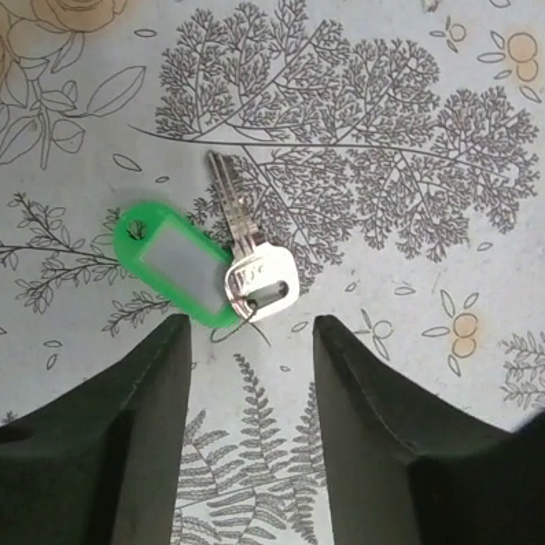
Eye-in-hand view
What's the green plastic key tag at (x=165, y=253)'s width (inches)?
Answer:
0.9 inches, roughly.
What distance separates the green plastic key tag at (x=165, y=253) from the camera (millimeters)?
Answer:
Approximately 178 millimeters.
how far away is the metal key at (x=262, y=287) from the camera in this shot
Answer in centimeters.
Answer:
About 18.8 centimeters from the camera.
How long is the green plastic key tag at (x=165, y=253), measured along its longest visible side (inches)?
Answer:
I'd put the green plastic key tag at (x=165, y=253) at 1.6 inches.
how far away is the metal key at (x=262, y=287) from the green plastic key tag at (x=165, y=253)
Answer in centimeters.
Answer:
Best guess: 3.3 centimeters.
